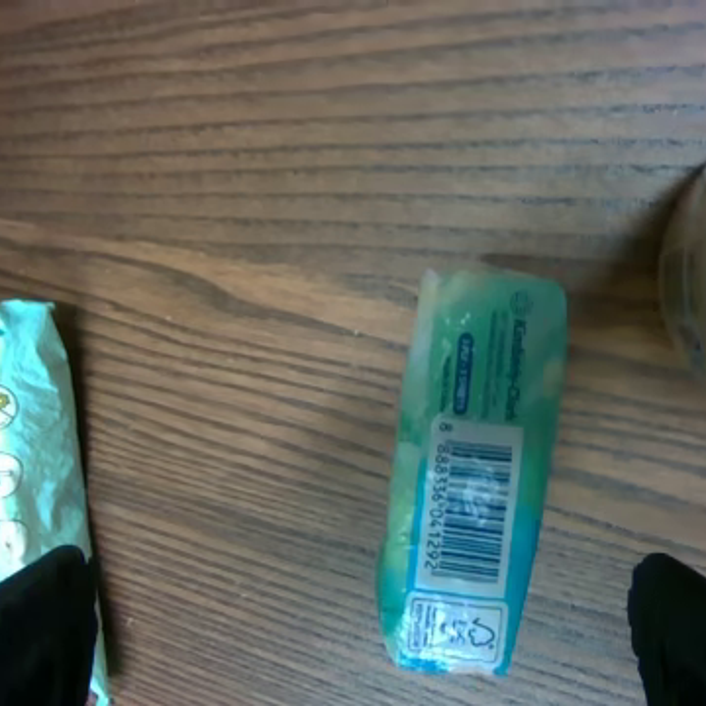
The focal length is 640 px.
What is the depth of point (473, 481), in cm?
11.3
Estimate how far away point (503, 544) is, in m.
0.114
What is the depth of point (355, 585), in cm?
17.7
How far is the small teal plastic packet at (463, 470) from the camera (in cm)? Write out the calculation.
True span ≈ 2.7 cm
Opposite edges: (396, 461), (545, 482)
Span in the image = √((545 - 396)² + (482 - 461)²) = 150 px
Distance = focal length · true span / span in the image = 640 · 2.7 / 150 = 11.5 cm
